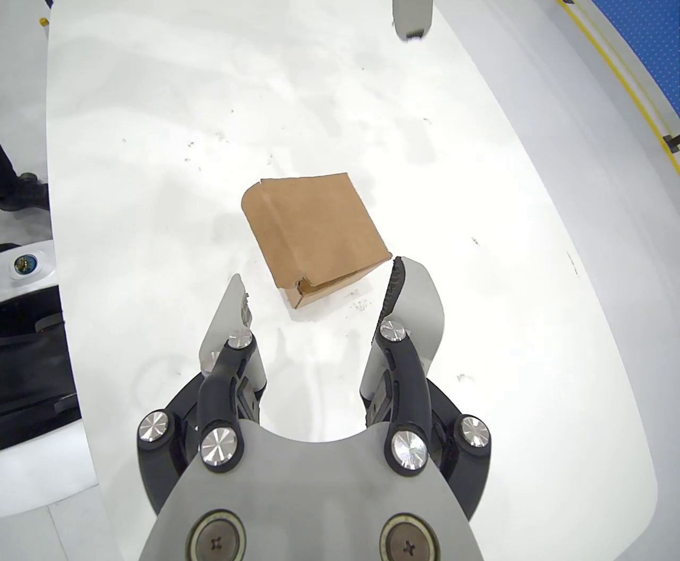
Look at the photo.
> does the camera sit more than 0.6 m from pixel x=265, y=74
No
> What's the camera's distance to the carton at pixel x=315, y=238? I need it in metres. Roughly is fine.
Somewhere near 0.18 m.
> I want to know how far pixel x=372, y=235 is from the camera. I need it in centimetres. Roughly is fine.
Approximately 20 cm.
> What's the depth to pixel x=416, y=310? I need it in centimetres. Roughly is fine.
9 cm from the camera.
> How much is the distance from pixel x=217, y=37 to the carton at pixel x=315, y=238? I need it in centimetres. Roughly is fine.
Around 36 cm.
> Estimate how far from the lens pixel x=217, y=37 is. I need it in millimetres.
About 330 mm.
